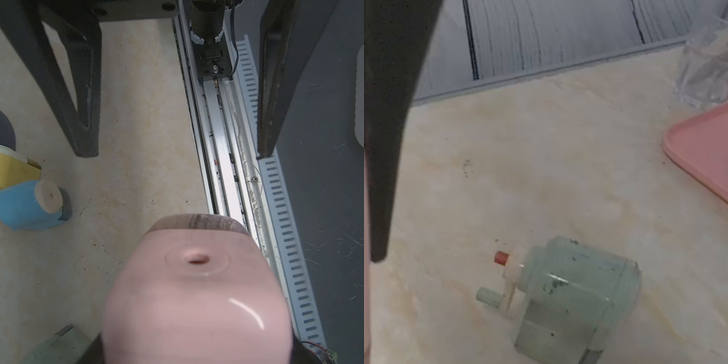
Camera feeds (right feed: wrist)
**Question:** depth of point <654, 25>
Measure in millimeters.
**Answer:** Its depth is about 716 millimeters.

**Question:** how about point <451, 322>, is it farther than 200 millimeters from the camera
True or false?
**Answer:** true

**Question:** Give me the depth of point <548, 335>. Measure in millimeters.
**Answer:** 441 millimeters, roughly.

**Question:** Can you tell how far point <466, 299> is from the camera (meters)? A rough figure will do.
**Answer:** Estimated at 0.51 meters.

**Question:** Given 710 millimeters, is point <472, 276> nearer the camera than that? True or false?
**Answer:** true

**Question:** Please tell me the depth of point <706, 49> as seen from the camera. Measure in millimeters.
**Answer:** The depth is 736 millimeters.

